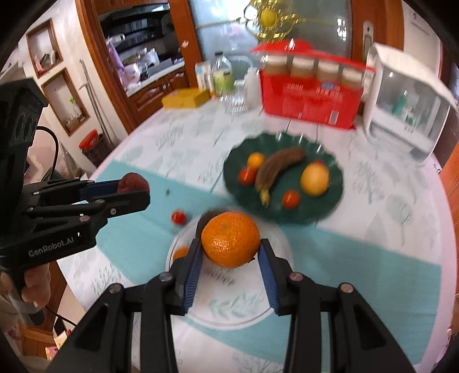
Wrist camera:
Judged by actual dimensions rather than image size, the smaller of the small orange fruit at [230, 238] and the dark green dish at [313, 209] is the small orange fruit.
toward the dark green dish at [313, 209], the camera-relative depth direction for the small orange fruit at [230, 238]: farther
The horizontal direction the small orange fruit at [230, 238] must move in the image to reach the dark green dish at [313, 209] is right.
